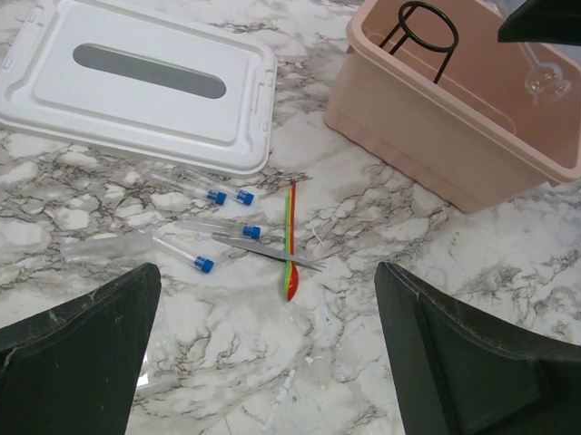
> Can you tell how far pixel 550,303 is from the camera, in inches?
20.1 inches
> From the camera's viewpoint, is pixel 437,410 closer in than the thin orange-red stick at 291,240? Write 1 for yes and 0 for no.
1
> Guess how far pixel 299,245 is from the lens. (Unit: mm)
434 millimeters
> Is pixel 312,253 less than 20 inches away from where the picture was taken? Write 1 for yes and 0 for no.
1
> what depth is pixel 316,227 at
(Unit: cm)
45.1 centimeters
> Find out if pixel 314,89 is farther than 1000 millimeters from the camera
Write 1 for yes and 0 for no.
0
